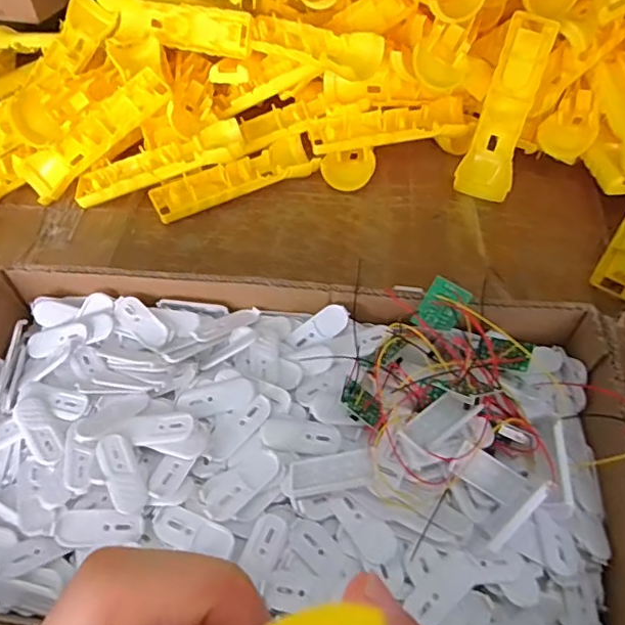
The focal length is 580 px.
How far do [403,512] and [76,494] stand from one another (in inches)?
7.48

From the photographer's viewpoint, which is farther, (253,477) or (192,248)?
(192,248)

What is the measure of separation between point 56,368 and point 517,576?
0.312 meters

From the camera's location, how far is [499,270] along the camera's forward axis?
512 mm

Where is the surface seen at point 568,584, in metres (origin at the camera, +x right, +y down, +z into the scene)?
(0.139, 0.148, 0.313)

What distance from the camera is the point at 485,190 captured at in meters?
0.545

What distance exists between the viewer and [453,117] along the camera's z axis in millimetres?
591

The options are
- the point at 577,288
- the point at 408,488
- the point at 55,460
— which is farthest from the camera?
the point at 577,288

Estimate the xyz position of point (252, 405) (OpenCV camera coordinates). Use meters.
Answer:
(-0.038, 0.059, 0.364)

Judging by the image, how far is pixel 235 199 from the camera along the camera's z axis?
562 mm

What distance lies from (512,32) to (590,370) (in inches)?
13.04

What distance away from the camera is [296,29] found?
570 mm

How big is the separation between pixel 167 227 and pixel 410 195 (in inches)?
9.23

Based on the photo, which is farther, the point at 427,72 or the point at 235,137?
the point at 235,137

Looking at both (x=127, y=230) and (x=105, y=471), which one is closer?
(x=105, y=471)

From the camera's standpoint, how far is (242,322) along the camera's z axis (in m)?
0.407

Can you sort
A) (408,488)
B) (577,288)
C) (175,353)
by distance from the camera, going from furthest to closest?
(577,288) > (175,353) > (408,488)

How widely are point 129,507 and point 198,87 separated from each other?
0.446 metres

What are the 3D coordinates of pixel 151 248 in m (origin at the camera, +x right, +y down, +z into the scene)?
(-0.145, -0.058, 0.523)

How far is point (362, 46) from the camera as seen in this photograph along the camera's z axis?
1.756ft

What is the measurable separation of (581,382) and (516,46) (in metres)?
0.328

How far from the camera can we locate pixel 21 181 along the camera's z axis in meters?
0.585

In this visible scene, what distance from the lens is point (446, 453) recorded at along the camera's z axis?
32.6 cm
